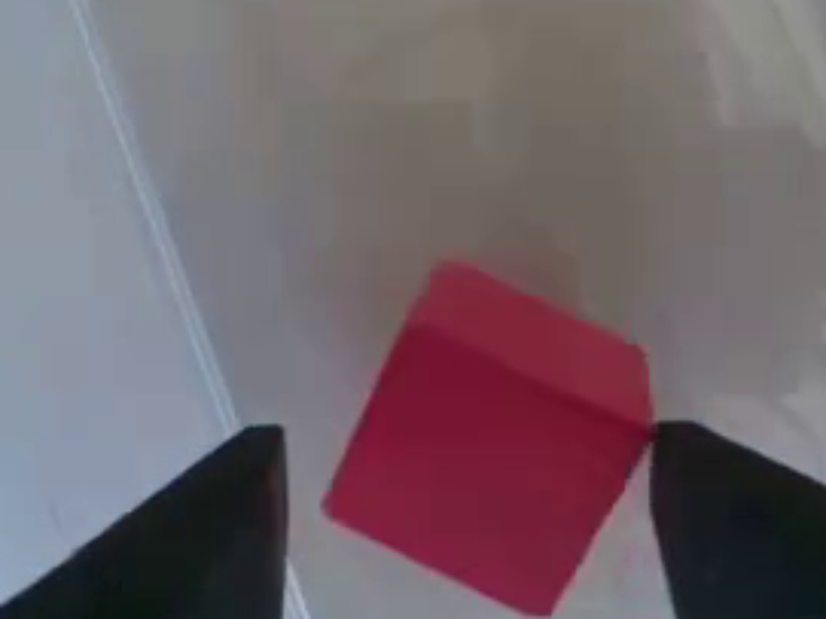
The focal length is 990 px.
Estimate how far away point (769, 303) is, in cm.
13.4
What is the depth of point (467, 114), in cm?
13.5
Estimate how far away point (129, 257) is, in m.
0.15
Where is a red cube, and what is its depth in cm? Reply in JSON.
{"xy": [492, 471], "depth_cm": 11.1}
